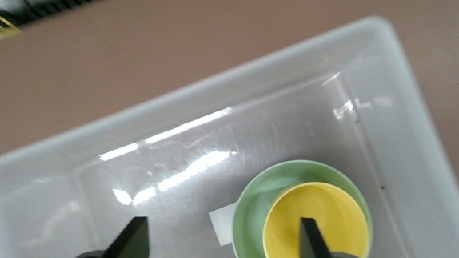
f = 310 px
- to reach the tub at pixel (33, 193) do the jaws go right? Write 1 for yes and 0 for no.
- 0
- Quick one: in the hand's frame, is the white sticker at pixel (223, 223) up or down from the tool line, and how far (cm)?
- Down: 5.2 centimetres.
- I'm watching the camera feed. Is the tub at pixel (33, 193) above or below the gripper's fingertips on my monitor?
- Above.
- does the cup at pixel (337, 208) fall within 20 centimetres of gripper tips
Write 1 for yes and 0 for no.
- 1
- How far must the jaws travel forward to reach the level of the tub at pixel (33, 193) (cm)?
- 10.4 centimetres.
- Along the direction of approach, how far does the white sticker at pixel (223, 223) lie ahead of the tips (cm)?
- 14.5 centimetres.
